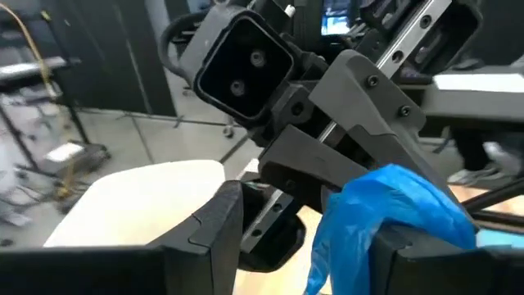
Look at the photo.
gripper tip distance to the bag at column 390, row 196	4 centimetres
